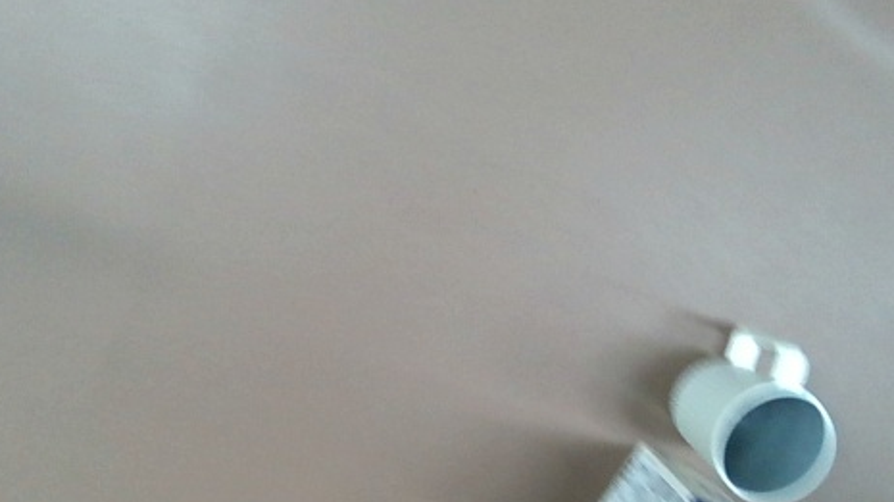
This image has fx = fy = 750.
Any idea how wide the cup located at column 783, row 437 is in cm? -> 8.4 cm
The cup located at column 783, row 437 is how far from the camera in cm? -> 57.5 cm
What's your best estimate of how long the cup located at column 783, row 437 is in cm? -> 12.2 cm
